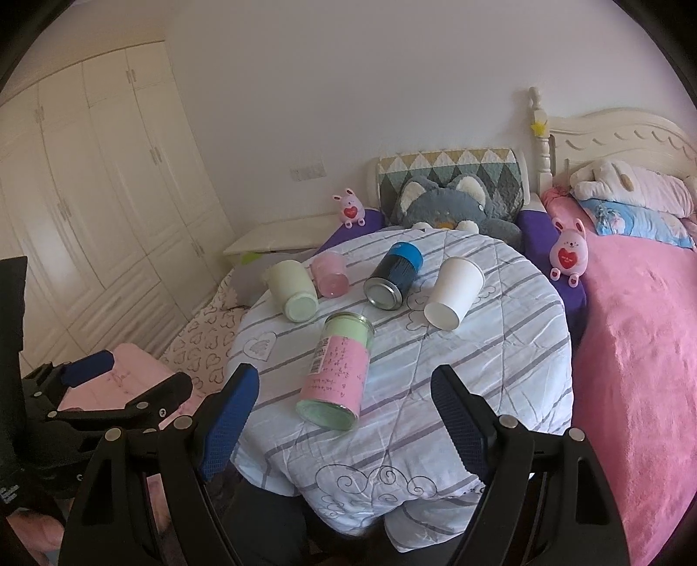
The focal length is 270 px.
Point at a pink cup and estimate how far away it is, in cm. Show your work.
Pixel: (330, 273)
Edges: (325, 252), (334, 298)
Size in the image = sqrt((334 - 325)**2 + (298 - 252)**2) = 47 px
Actual size ~ 8.7 cm
Depth = focal length * actual size / size in the image = 270 * 8.7 / 47 = 50.0 cm
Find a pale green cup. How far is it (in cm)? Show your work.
Pixel: (293, 288)
Edges: (275, 300), (312, 282)
Size in the image = sqrt((312 - 275)**2 + (300 - 282)**2) = 41 px
Actual size ~ 7.0 cm
Depth = focal length * actual size / size in the image = 270 * 7.0 / 41 = 46.1 cm
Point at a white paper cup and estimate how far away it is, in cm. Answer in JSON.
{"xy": [455, 290], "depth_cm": 32.8}
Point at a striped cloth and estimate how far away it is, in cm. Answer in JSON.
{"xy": [501, 370], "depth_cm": 26.6}
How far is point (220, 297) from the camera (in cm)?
158.1
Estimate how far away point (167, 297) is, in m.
1.67
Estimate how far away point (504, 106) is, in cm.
81.2
